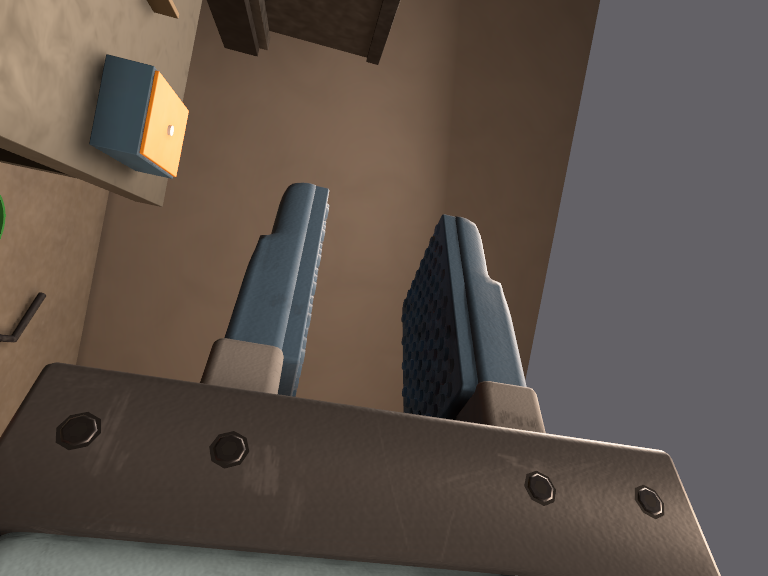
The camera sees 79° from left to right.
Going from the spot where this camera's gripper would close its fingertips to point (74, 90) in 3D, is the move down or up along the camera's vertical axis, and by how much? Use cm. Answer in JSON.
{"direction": "up", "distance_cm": 30.1}

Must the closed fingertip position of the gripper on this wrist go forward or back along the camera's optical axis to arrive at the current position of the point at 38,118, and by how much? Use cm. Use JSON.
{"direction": "forward", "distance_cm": 53.0}

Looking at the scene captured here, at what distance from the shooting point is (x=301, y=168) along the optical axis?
9.902 feet

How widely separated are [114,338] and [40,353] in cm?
47.3

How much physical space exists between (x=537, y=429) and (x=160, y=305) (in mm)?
3168

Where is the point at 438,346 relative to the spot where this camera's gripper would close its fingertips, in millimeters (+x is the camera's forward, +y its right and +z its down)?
(-31, 15, 22)

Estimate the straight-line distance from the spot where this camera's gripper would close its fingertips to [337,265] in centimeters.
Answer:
296.6

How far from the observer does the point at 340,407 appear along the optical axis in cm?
6.7

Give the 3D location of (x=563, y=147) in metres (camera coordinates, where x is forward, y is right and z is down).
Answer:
(3.302, 1.267, -0.991)

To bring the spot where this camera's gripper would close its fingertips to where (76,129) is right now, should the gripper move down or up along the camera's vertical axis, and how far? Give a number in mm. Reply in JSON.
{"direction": "up", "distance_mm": 249}

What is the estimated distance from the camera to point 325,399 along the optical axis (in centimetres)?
309.8

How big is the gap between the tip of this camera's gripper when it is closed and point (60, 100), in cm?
79.9

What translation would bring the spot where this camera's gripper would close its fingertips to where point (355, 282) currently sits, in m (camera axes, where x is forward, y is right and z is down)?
(2.970, -0.185, -0.027)

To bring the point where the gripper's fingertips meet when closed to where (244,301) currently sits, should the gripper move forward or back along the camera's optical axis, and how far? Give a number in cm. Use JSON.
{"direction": "back", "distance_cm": 4.7}

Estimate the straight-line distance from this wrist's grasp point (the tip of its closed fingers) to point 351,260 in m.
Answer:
2.973

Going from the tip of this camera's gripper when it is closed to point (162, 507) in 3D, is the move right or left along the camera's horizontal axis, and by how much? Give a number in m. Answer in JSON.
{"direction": "left", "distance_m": 0.021}

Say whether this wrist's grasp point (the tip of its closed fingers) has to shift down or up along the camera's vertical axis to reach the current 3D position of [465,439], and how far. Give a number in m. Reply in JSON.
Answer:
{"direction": "down", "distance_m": 0.032}

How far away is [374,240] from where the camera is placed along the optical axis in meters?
3.111

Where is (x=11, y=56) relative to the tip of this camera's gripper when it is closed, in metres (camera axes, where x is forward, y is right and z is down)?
(0.454, -0.462, -0.280)

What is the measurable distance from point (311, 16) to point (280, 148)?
3.701 ft
